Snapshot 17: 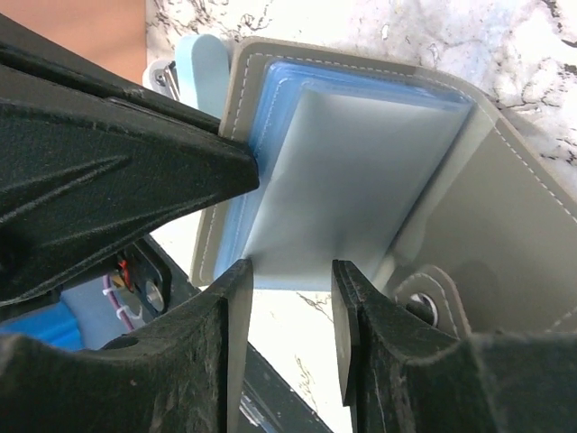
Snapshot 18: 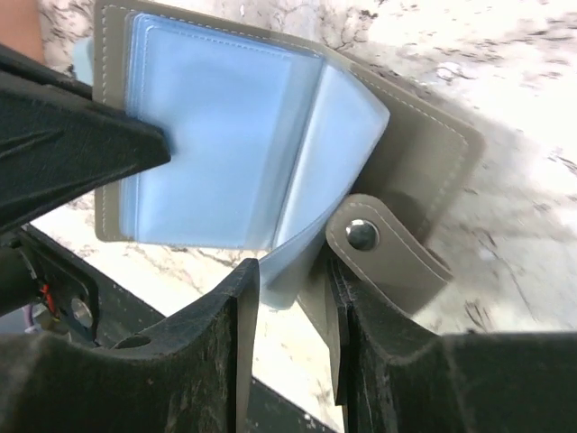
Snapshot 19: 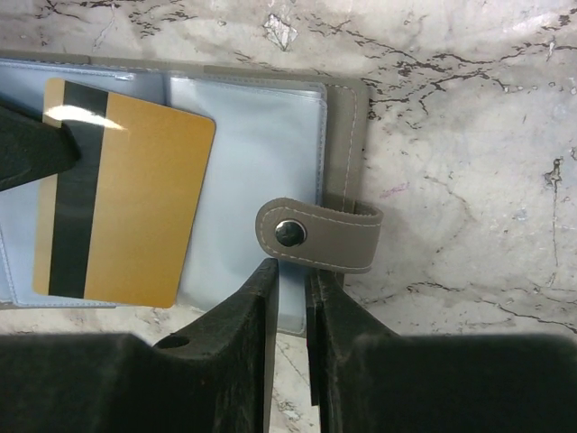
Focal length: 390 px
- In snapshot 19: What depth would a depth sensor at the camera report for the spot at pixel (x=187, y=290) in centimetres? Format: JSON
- {"answer_cm": 17.2}
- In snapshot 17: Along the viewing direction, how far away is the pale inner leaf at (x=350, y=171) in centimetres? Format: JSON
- {"answer_cm": 12.1}
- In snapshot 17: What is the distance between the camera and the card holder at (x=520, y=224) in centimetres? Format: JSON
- {"answer_cm": 10.0}
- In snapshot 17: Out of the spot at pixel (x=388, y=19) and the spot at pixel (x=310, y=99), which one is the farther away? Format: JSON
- {"answer": "spot at pixel (x=388, y=19)"}
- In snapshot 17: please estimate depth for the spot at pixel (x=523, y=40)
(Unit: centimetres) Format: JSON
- {"answer_cm": 10.9}
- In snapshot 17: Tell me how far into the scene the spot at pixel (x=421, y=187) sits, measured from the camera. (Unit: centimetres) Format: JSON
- {"answer_cm": 12.9}
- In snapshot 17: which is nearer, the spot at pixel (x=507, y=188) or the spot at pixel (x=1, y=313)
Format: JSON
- {"answer": "spot at pixel (x=507, y=188)"}
